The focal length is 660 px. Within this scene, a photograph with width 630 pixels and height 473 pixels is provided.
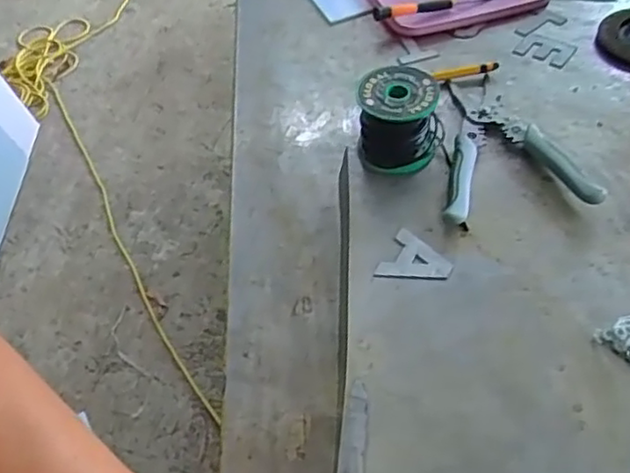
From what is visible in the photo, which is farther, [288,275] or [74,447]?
[288,275]

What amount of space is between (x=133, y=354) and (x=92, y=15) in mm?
1425

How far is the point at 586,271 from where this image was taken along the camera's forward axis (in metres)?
0.513

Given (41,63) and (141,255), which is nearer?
(141,255)

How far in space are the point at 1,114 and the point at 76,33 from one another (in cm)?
60.1

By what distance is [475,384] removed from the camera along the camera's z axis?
461mm

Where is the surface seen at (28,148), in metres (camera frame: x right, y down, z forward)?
(-0.758, -0.234, 1.733)

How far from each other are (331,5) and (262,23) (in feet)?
0.277

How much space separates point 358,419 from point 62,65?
1.931 m

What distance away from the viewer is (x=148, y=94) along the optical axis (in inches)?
76.78

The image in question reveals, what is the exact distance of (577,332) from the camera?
480 mm

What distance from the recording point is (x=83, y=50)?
82.52 inches

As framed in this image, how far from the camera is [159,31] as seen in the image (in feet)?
6.857

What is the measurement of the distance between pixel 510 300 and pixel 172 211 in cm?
123.6

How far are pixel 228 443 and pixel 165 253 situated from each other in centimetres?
115.1

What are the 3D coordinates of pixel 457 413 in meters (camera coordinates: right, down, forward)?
(0.097, 0.120, 0.449)

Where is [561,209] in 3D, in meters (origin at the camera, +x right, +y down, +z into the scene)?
(0.209, -0.023, 0.561)

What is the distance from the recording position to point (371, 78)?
571mm

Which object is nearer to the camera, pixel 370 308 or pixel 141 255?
pixel 370 308

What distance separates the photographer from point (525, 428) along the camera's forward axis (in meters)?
0.437

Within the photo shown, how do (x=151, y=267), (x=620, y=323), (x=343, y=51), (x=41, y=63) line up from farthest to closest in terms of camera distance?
(x=41, y=63)
(x=151, y=267)
(x=343, y=51)
(x=620, y=323)

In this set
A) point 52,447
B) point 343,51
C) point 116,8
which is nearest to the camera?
point 52,447

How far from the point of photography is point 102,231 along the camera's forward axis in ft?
5.311
